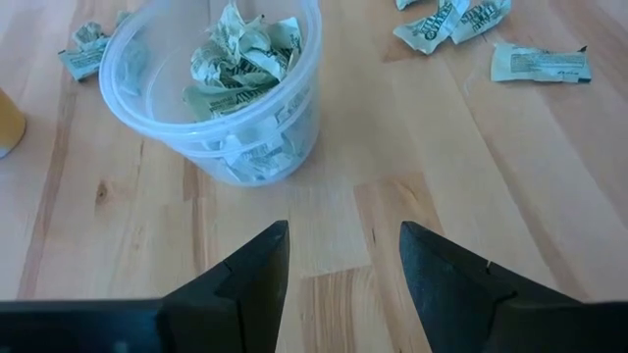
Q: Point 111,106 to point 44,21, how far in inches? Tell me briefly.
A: roughly 11.8 inches
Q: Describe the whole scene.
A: A clear plastic container holding crumpled pale green and white wrapped packets sits on a light wooden surface. More of these packets lie around it, and part of a yellowish object shows at the left edge. Two black gripper fingers reach in from the bottom of the view.
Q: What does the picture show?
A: A black gripper is over a wooden surface with a clear tub of small pale green wrapped packets and a few more scattered nearby.
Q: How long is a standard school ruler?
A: A standard school ruler is about 30 centimetres, or 12 inches, long.
